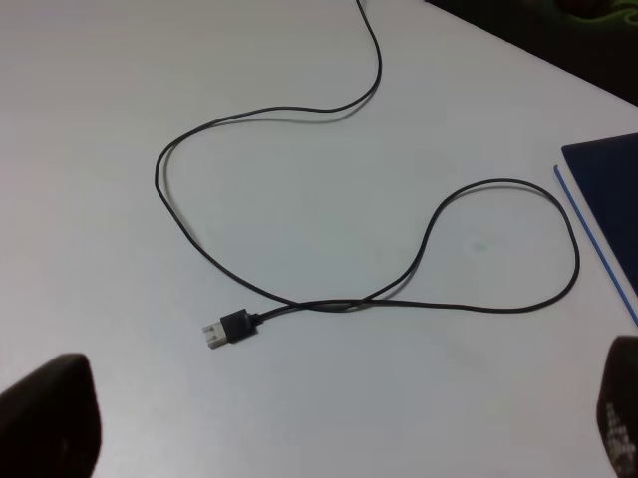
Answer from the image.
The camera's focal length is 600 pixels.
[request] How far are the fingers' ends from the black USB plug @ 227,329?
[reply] Roughly 9.5 in
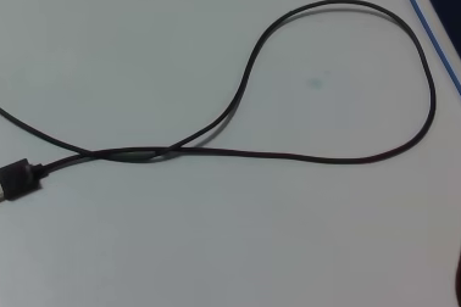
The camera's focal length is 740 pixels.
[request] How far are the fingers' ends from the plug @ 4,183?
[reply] Roughly 9.5 in
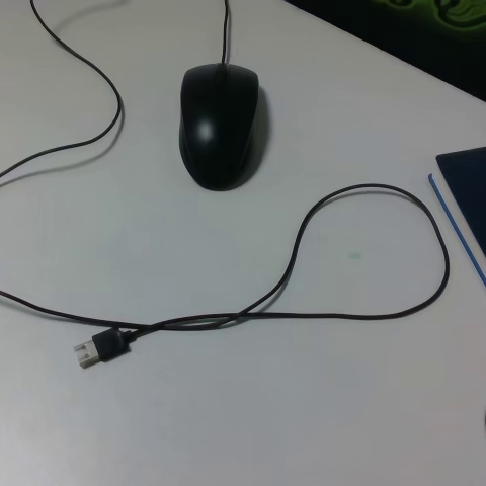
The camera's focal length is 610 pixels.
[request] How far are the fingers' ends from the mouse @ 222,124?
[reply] Roughly 12.0 in
